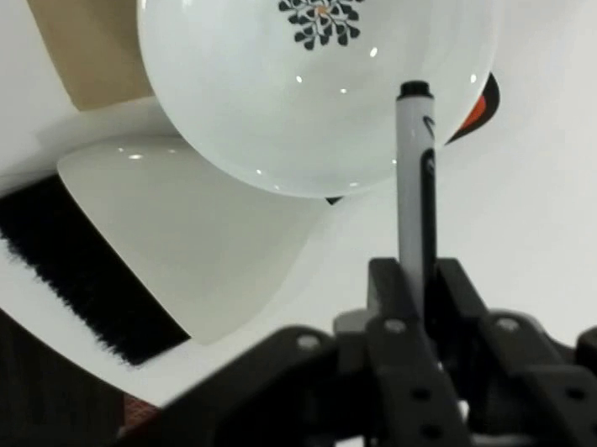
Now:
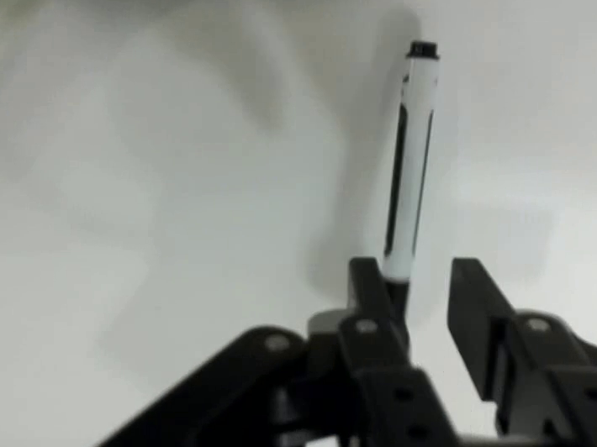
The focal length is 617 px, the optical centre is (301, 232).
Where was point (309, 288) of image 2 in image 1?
hidden
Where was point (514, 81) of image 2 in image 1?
[576, 173]
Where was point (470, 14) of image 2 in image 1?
[542, 148]
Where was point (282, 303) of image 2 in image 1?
hidden
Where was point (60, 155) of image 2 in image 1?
[322, 272]
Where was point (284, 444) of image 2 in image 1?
on the gripper
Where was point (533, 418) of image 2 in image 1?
on the gripper
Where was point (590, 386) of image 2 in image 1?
on the gripper
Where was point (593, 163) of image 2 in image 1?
out of view
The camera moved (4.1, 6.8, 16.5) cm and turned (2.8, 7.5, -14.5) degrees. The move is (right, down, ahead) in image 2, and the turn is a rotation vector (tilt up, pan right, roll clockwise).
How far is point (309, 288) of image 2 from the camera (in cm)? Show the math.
Same point in image 1: hidden, so can't triangulate
Estimated depth ~ 24.8 cm
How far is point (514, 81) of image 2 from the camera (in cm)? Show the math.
Same point in image 1: (576, 173)
Lens distortion: small
With the camera's turn undone = (576, 173) rotated by (-2.8, -7.5, 14.5) degrees = (487, 262)
Disparity in y = 262 - 81 = 181 px
Pixels from centre = 262 - 232 = 30 px
Depth = (focal length * move down - pixels from centre * move ahead) / disparity = (617 * 6.8 - 30 * 16.5) / 181 = (4195.6 - 495) / 181 = 3700.6 / 181 = 20.4 cm
